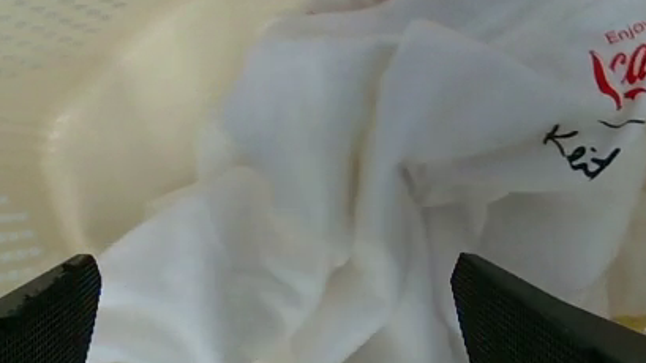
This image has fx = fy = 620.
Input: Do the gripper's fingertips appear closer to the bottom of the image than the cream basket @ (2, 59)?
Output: Yes.
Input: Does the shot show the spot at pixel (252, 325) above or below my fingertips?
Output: Below.
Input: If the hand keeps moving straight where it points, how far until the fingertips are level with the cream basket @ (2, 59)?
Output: Around 6.4 in.
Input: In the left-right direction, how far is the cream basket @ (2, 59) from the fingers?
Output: Left by 5.3 in.
